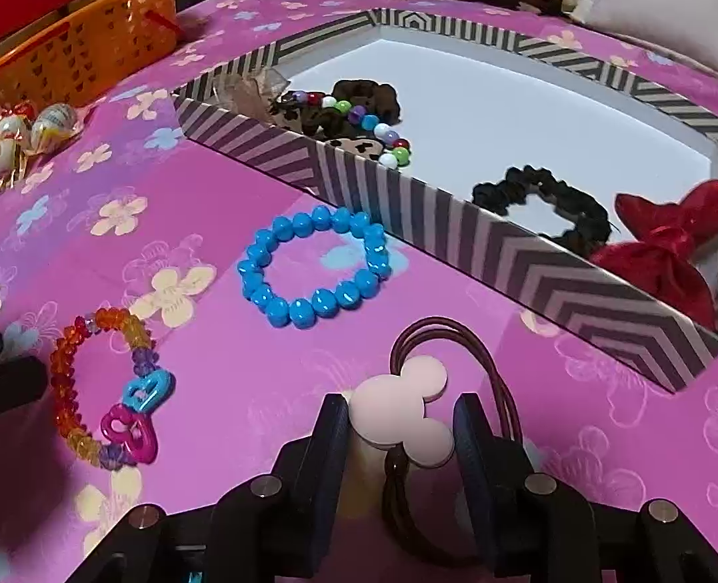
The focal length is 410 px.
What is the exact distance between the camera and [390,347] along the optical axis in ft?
0.476

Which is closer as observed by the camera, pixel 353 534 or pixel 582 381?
pixel 353 534

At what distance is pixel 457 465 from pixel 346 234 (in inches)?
4.33

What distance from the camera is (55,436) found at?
0.129m

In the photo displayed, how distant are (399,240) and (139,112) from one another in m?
0.288

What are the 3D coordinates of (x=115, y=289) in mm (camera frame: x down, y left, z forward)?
(-2, 120, 177)

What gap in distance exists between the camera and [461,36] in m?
0.301

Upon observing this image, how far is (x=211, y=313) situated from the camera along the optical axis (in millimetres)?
162

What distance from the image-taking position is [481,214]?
5.18 inches

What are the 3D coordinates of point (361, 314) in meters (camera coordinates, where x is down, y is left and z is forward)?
(0.009, -0.001, 0.155)

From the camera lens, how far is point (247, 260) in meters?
0.170

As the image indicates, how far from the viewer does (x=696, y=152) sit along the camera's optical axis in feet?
0.707

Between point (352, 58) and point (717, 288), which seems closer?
point (717, 288)

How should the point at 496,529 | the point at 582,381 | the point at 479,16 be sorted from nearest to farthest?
1. the point at 496,529
2. the point at 582,381
3. the point at 479,16

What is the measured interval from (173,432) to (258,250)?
0.082 metres

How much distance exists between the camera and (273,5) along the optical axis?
53.5 centimetres

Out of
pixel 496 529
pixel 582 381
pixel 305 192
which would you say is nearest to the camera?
pixel 496 529

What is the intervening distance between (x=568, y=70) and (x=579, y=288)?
0.237 metres

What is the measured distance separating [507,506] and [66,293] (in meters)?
0.221

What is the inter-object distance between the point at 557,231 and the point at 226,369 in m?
0.154

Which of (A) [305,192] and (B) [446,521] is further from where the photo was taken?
(A) [305,192]

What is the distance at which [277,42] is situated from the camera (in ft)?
0.916

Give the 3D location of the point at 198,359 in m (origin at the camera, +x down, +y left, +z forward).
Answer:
(0.026, 0.062, 0.148)
